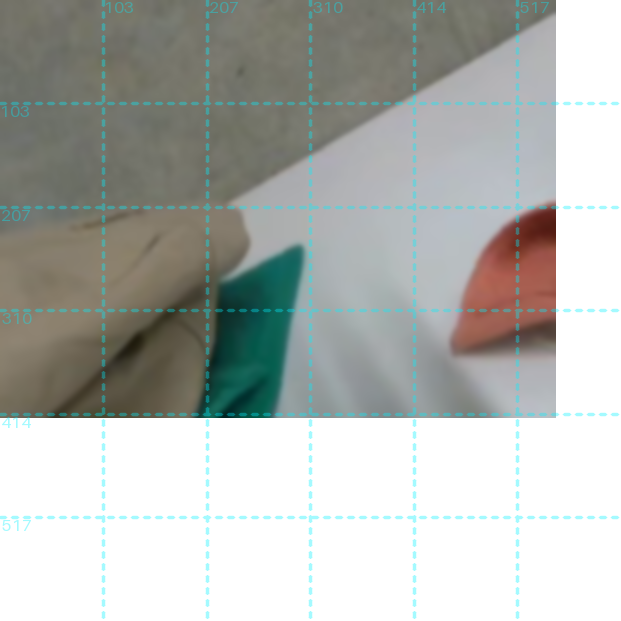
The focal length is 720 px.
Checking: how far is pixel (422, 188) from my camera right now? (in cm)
47.3
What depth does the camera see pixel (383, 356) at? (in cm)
33.9
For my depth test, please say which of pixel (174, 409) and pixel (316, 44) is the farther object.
pixel (316, 44)
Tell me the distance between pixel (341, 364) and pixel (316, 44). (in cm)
37.1
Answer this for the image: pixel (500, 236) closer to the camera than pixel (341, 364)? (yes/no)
yes
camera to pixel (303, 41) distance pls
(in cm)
64.6
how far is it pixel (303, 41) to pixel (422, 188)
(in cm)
23.4
